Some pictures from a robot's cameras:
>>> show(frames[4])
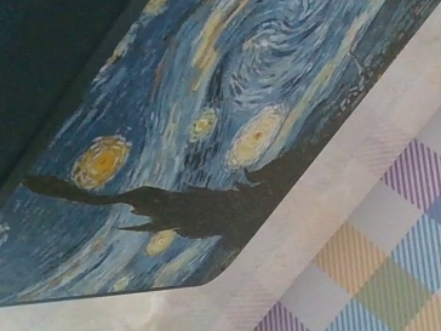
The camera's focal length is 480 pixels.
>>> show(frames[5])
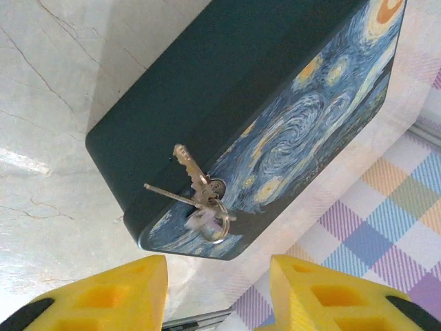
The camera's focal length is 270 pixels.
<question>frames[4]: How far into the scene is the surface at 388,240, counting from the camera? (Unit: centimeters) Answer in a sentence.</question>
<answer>It's 74.3 cm away.</answer>
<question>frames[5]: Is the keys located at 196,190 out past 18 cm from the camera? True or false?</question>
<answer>False</answer>
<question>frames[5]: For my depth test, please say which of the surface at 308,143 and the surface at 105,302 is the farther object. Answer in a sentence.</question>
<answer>That would be the surface at 308,143.</answer>
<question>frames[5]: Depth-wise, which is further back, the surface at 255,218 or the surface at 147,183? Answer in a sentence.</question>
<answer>The surface at 255,218 is farther.</answer>
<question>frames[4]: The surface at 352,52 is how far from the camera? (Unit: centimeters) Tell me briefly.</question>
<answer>Estimated at 14.8 cm.</answer>
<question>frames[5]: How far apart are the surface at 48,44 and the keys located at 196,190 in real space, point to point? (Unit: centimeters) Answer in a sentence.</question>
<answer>That's roughly 9.1 cm.</answer>
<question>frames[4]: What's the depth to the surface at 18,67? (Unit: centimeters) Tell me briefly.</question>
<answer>Somewhere near 8.4 cm.</answer>
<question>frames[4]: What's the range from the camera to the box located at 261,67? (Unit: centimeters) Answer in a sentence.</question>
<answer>The depth is 11.5 cm.</answer>
